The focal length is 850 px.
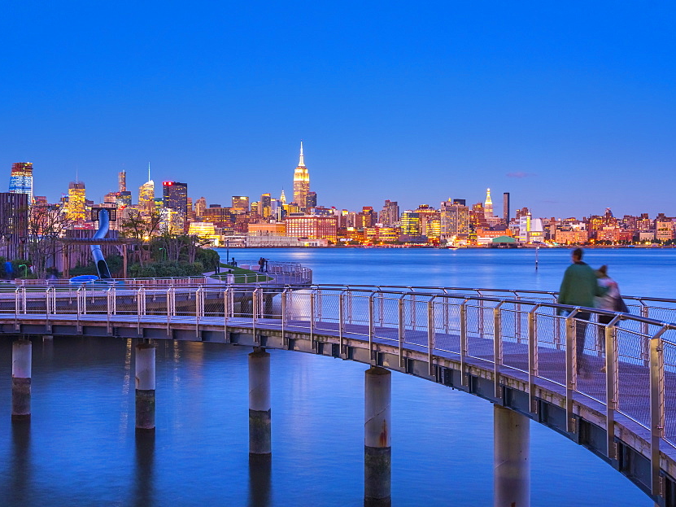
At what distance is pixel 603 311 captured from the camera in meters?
11.0

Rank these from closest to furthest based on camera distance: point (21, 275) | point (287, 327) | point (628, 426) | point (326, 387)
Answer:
1. point (628, 426)
2. point (287, 327)
3. point (326, 387)
4. point (21, 275)

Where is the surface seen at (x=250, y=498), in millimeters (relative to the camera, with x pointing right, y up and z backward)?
(-2252, -6275, -21663)

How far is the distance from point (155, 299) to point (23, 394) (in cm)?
1174

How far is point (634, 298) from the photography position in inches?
635

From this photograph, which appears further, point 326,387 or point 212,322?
point 326,387

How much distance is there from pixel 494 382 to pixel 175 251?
6603 cm

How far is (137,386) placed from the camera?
2577 centimetres

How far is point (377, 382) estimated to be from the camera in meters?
19.5

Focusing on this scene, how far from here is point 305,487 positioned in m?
22.3

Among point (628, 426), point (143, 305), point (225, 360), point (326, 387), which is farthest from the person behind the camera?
point (225, 360)

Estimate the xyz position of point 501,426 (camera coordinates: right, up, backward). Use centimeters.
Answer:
(307, -325, -1598)

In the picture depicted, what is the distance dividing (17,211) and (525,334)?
54616mm

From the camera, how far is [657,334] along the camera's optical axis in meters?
8.37

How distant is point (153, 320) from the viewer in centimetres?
2422

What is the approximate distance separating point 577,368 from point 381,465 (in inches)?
366

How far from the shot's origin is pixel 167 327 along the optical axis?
23.6 metres

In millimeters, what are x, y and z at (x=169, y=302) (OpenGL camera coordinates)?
(-4843, -1405, -24250)

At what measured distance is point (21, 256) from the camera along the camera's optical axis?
213ft

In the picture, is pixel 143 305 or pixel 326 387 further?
pixel 326 387

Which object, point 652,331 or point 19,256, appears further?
point 19,256

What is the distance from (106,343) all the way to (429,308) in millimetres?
35176

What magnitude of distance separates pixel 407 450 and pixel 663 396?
18177mm
